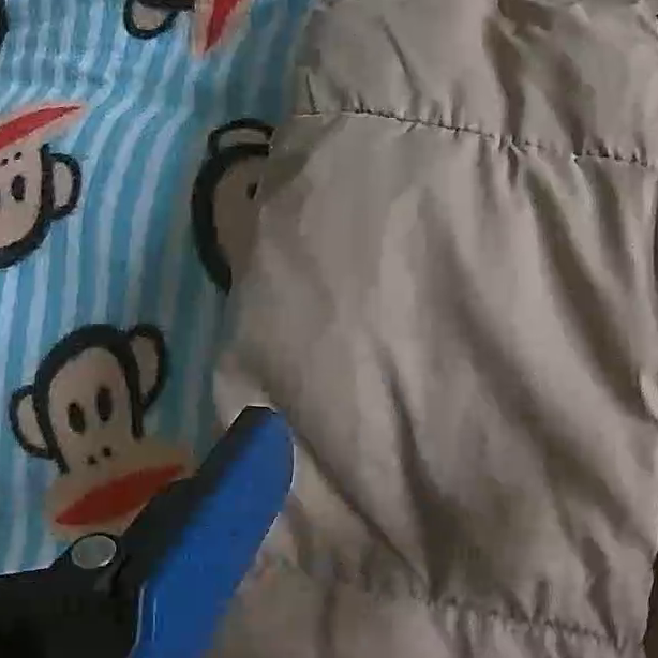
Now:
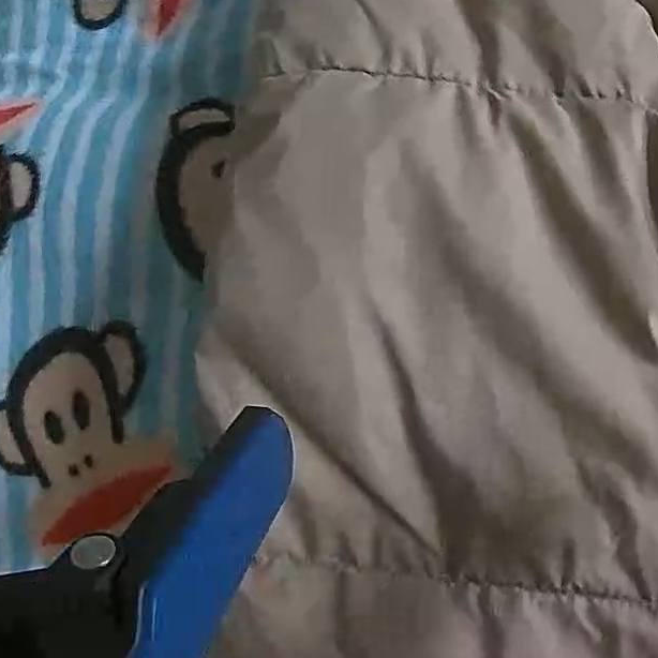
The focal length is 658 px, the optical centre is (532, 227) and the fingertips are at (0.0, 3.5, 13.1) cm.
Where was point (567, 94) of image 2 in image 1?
[584, 154]
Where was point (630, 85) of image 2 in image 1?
[647, 150]
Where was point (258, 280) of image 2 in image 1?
[278, 310]
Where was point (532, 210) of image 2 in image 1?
[539, 267]
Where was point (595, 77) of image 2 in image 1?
[613, 140]
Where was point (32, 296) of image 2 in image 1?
[66, 291]
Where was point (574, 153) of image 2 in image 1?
[586, 213]
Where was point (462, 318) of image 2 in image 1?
[465, 365]
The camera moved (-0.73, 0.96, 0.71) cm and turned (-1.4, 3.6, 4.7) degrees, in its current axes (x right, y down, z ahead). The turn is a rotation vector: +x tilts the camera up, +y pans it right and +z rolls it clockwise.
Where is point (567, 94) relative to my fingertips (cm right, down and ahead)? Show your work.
In image 1: (584, 154)
Lens distortion: small
Without the rotation = (584, 154) rotated by (1.4, -3.6, -4.7) degrees = (536, 136)
Parallax in y = 136 − 94 = 42 px
Pixels from centre = 136 − 227 = -91 px
Depth = (focal length × move down − pixels from centre × move ahead) / parallax = (658 × 0.96 − (-91) × 0.71) / 42 = (631.68 − (-64.61)) / 42 = 696.29 / 42 = 16.6 cm
Right of the camera = (x − centre x) × depth / focal length = (567 − 532) × 16.6 / 658 = 0.9 cm
Down from the camera = (y − centre y) × depth / focal length = (94 − 227) × 16.6 / 658 = -3.4 cm
Offset = (right, down, depth) − fingertips = (0.9, -3.4, 16.6) − (0.0, 3.5, 13.1) = (0.9, -6.9, 3.5) cm
Between the fingers? no
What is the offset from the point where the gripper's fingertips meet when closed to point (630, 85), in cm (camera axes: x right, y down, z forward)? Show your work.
In image 1: (647, 150)
Lens distortion: small
Without the rotation = (647, 150) rotated by (1.4, -3.6, -4.7) degrees = (598, 127)
Parallax in y = 127 − 85 = 42 px
Pixels from centre = 127 − 227 = -100 px
Depth = (focal length × move down − pixels from centre × move ahead) / parallax = (658 × 0.96 − (-100) × 0.71) / 42 = (631.68 − (-71)) / 42 = 702.68 / 42 = 16.7 cm
Right of the camera = (x − centre x) × depth / focal length = (630 − 532) × 16.7 / 658 = 2.5 cm
Down from the camera = (y − centre y) × depth / focal length = (85 − 227) × 16.7 / 658 = -3.6 cm
Offset = (right, down, depth) − fingertips = (2.5, -3.6, 16.7) − (0.0, 3.5, 13.1) = (2.5, -7.1, 3.6) cm
Between the fingers? no
